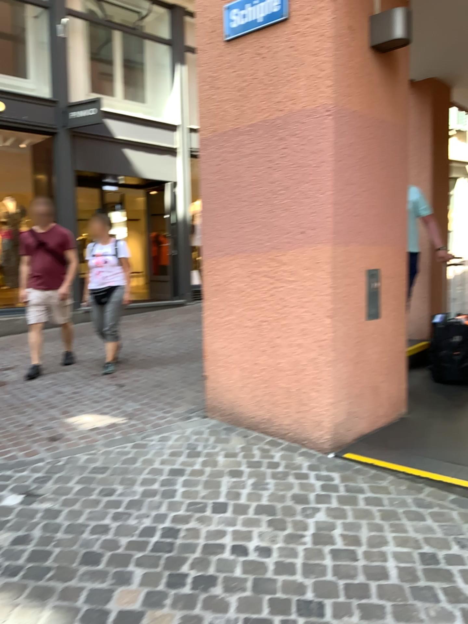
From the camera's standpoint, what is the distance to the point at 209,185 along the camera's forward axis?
328cm

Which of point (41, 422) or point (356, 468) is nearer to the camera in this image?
point (356, 468)

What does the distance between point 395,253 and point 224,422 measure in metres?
1.54

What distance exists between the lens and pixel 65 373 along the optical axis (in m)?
4.96

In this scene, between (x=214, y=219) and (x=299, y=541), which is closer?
(x=299, y=541)

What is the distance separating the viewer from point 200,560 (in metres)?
2.03

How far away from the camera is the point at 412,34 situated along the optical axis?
137 inches

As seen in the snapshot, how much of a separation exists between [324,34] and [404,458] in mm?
2300

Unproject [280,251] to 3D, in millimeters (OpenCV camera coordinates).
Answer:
(261, -340, 3016)

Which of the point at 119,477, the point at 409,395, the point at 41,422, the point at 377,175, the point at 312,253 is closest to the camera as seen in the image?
the point at 119,477

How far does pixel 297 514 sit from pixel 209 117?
233cm

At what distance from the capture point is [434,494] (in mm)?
2475

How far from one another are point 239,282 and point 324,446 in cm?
109

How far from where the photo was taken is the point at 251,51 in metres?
3.02

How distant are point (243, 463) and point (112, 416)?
1215 millimetres

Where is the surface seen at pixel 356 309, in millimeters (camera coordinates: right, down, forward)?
(710, -3, 3076)

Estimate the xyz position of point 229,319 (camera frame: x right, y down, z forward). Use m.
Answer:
(-0.04, 0.06, 3.31)

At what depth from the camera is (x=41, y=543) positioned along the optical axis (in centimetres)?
216

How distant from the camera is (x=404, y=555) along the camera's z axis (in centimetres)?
203

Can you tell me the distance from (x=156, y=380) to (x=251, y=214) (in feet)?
6.50

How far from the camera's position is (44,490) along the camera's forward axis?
259 cm

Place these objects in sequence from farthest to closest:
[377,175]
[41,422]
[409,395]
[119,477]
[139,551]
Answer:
[409,395]
[41,422]
[377,175]
[119,477]
[139,551]

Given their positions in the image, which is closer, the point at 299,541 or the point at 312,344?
the point at 299,541
